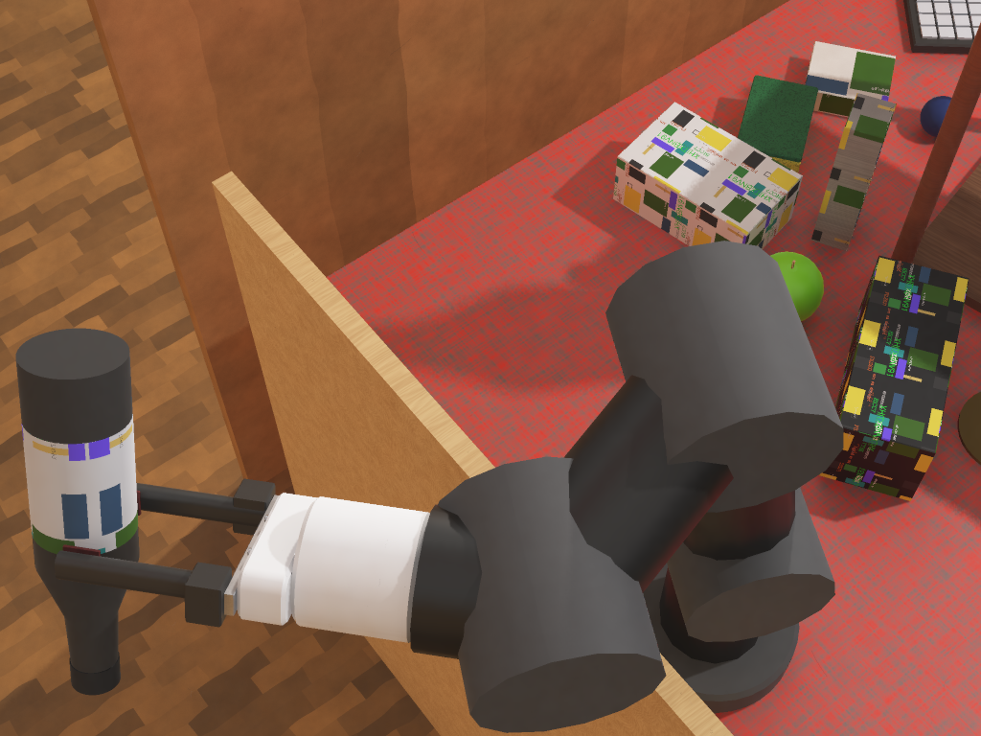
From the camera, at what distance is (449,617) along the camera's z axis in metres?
0.76

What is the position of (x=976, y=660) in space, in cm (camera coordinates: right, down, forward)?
(40.1, 24.2, 114.7)

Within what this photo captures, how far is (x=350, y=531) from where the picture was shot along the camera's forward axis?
773 mm

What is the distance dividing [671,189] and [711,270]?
1.836ft

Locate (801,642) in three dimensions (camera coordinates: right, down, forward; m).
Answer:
(0.259, 0.229, 1.157)

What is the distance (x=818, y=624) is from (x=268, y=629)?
2.839 ft

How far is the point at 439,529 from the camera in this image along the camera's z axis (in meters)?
0.77

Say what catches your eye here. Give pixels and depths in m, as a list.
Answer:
- box (847, 77): 1.471 m

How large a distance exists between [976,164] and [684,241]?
328 mm

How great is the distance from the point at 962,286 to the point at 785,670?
1.281 ft

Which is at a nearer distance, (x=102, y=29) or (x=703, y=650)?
(x=703, y=650)

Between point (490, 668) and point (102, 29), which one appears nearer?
point (490, 668)

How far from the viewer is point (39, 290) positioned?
211.2 cm

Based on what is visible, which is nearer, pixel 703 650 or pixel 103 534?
pixel 103 534

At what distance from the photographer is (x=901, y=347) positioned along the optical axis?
1213mm

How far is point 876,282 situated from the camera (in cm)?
125.2

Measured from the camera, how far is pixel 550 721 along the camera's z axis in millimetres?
791

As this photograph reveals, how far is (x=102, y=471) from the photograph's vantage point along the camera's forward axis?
2.524 ft
